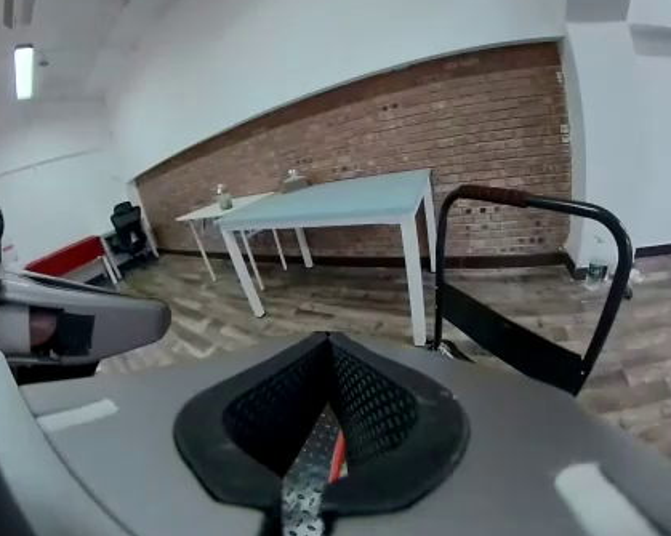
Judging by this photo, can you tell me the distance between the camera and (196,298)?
80.37 inches

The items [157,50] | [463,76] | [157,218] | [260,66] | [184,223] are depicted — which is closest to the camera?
[463,76]

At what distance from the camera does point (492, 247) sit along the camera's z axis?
1464 millimetres

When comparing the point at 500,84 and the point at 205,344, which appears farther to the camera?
the point at 205,344

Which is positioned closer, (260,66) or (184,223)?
(260,66)

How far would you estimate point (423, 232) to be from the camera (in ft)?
5.295

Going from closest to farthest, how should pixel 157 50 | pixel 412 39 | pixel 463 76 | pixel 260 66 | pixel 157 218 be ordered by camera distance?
1. pixel 412 39
2. pixel 463 76
3. pixel 260 66
4. pixel 157 50
5. pixel 157 218

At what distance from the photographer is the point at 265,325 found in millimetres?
1565

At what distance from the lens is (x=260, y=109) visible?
1502 millimetres

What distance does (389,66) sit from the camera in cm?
103.2

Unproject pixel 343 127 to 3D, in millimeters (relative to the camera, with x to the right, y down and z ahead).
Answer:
(60, -958, 1454)

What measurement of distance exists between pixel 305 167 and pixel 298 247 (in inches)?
29.08

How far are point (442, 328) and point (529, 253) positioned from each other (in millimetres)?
833

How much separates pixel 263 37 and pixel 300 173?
1.091 m

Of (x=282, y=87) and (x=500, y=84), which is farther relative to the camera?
(x=282, y=87)

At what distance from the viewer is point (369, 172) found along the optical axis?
1.555m

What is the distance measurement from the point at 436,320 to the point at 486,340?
217 mm

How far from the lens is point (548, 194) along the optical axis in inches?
44.81

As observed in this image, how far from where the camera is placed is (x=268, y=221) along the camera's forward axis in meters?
1.146

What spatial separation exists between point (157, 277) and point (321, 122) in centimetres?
272.5

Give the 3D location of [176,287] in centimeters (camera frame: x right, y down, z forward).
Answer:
(-167.7, 26.4, 231.8)

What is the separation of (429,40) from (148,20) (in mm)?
3171

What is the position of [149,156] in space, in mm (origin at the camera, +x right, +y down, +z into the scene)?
(-2481, -1369, 2443)
